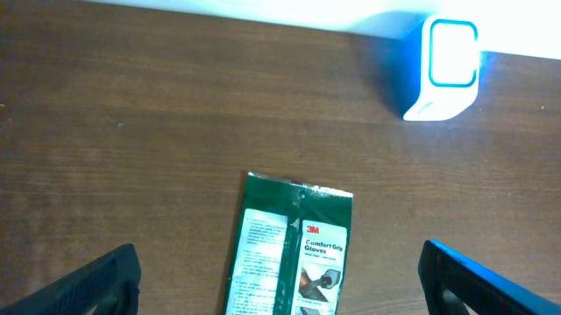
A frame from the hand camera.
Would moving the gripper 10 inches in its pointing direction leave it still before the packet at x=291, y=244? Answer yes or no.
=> No.
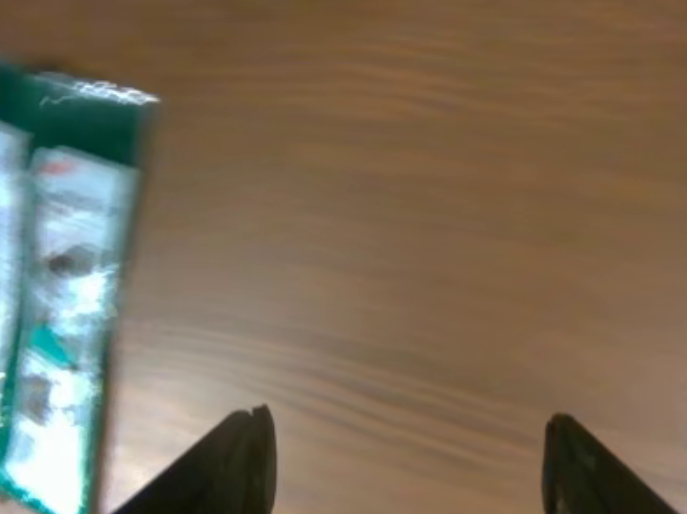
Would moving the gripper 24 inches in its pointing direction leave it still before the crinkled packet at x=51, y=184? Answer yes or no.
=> No.
